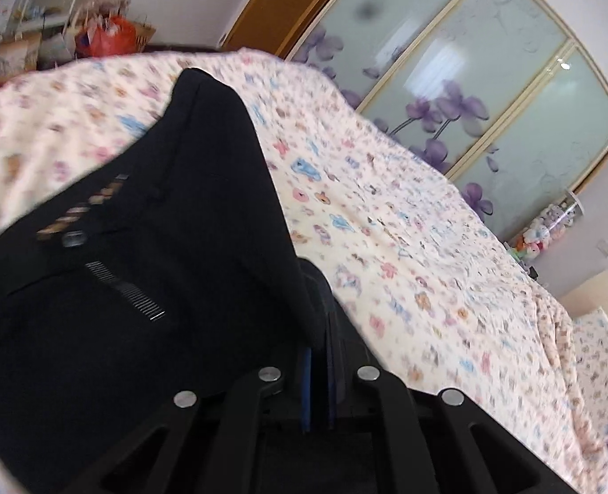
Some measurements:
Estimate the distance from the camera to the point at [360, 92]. 175 cm
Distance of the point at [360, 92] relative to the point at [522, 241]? 164 cm
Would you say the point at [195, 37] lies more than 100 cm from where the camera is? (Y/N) Y
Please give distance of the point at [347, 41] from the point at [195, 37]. 154 cm
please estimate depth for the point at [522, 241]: 156 cm
